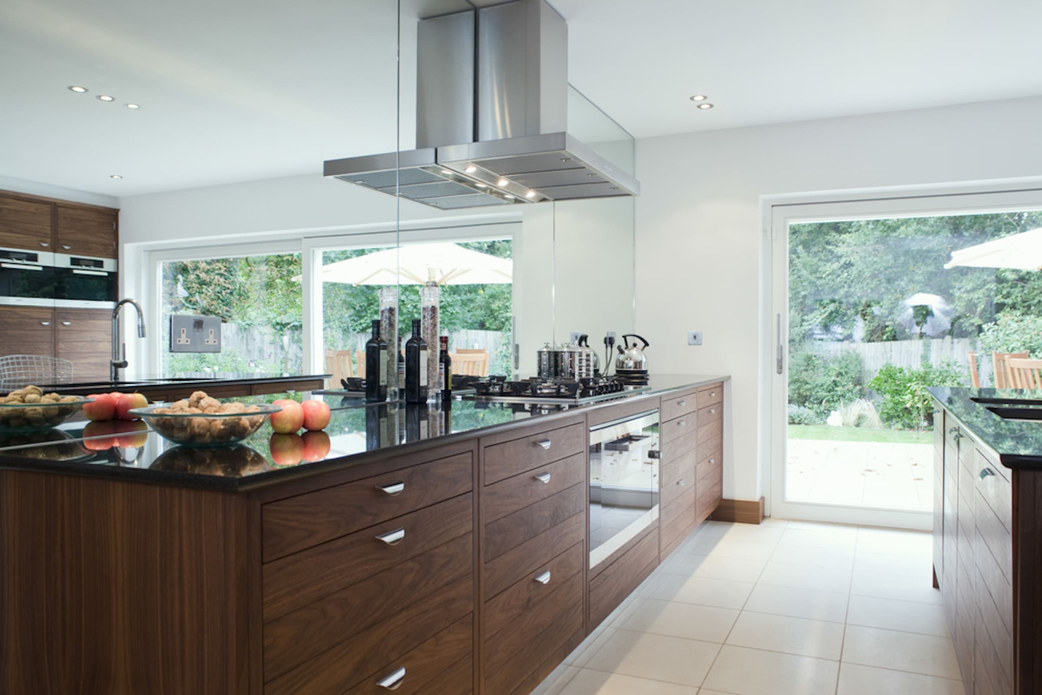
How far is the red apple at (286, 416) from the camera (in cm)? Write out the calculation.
Endpoints: (286, 398), (286, 434)
Actual size ≈ 7.6 cm
Apparent size = 434 − 398 = 36 px
Focal length ≈ 740 px
Distance = focal length × actual size ÷ apparent size = 740 × 7.6 ÷ 36 = 156.2 cm
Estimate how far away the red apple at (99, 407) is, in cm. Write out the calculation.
Endpoints: (82, 407), (115, 407)
Actual size ≈ 7.8 cm
Apparent size = 115 − 82 = 33 px
Distance = focal length × actual size ÷ apparent size = 740 × 7.8 ÷ 33 = 174.9 cm
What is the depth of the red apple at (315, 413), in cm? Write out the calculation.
Endpoints: (315, 399), (315, 431)
Actual size ≈ 7.0 cm
Apparent size = 431 − 399 = 32 px
Distance = focal length × actual size ÷ apparent size = 740 × 7.0 ÷ 32 = 161.9 cm
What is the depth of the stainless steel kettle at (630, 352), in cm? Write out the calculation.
Endpoints: (632, 333), (632, 370)
Actual size ≈ 18.7 cm
Apparent size = 370 − 333 = 37 px
Distance = focal length × actual size ÷ apparent size = 740 × 18.7 ÷ 37 = 374.0 cm
